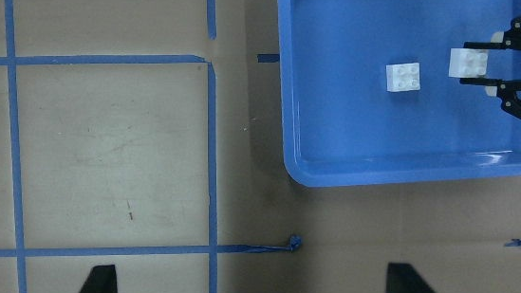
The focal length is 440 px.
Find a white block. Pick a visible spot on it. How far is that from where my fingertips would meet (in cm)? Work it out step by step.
Where the fingertips would meet: at (253, 268), depth ≈ 16.0 cm
White block: at (401, 76), depth ≈ 51.9 cm
Ahead = object depth − fingertip depth = 51.9 − 16.0 = 35.9 cm
Right of the fingertips ≈ 20.1 cm
Down from the fingertips ≈ -9.6 cm
Distance = √(ahead² + right² + down²) = √(35.9² + 20.1² + (-9.6)²) = 42.2 cm
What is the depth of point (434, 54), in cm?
53.8
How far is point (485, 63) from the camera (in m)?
0.498
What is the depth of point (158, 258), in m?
0.554
